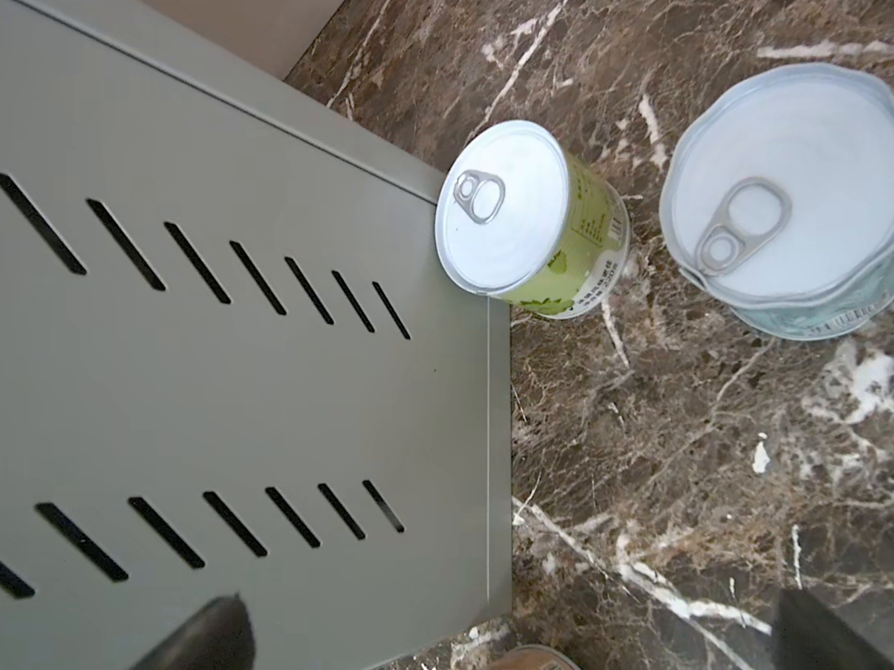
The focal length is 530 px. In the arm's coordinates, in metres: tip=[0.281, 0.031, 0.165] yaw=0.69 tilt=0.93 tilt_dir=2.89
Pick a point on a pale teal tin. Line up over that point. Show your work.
Pale teal tin: pixel (791, 200)
Going straight down, the gripper lands at: (747, 529)
Error right in the picture ≈ 0.040 m
Error up in the picture ≈ 0.098 m
Picture right, in the arm's axes = (cos(yaw), sin(yaw)) = (cos(0.69), sin(0.69)) = (0.771, 0.637)
Picture up, in the arm's axes = (-sin(yaw), cos(yaw)) = (-0.637, 0.771)
Move = error right × picture right + error up × picture up = 0.040 × (0.771, 0.637) + 0.098 × (-0.637, 0.771) = (-0.032, 0.101) m
New position = tip + move = (0.281, 0.031) + (-0.032, 0.101) = (0.249, 0.132) m
Distance to move = √((-0.032)² + 0.101²) = 0.106 m
Lined up before moving (within 0.02 m)? 0.106 ≥ 0.02, so no
